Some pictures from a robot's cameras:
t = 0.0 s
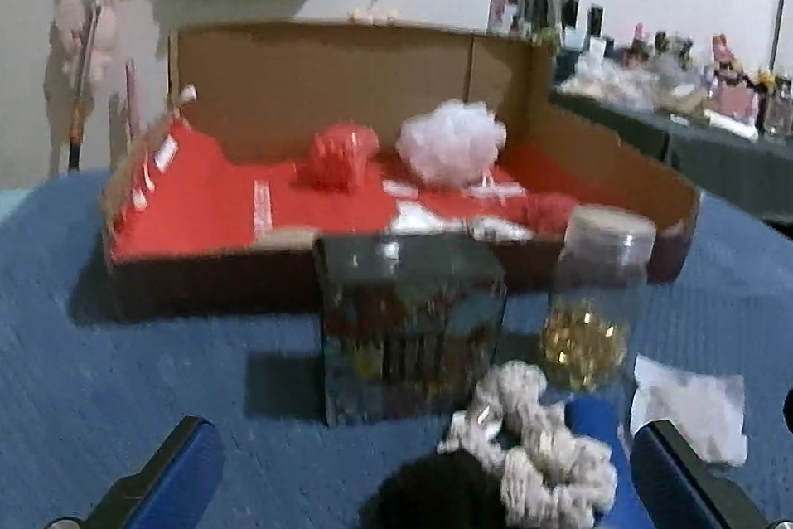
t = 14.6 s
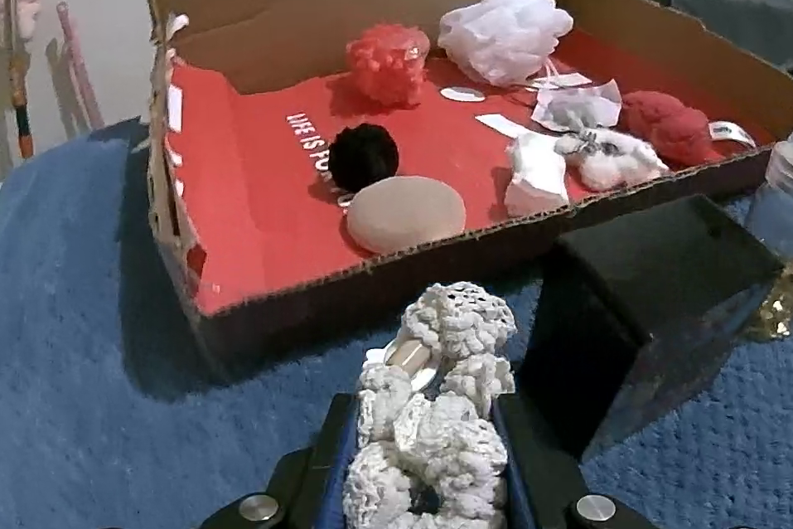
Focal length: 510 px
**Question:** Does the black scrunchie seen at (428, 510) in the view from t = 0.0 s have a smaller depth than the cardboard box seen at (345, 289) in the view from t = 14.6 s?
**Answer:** yes

